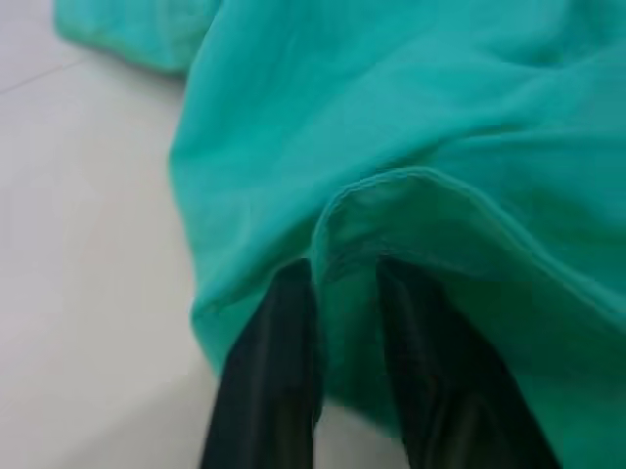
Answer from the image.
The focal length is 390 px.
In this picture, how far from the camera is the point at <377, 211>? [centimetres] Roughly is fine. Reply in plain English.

Around 8 centimetres.

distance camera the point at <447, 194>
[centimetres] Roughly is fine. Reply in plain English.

I'd estimate 8 centimetres.

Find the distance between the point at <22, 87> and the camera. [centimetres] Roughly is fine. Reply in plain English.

The point at <22, 87> sits about 23 centimetres away.

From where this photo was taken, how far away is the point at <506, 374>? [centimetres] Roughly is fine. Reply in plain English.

About 6 centimetres from the camera.

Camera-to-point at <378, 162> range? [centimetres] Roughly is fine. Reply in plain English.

9 centimetres.

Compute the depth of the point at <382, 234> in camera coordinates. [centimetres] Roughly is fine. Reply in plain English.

Estimated at 9 centimetres.

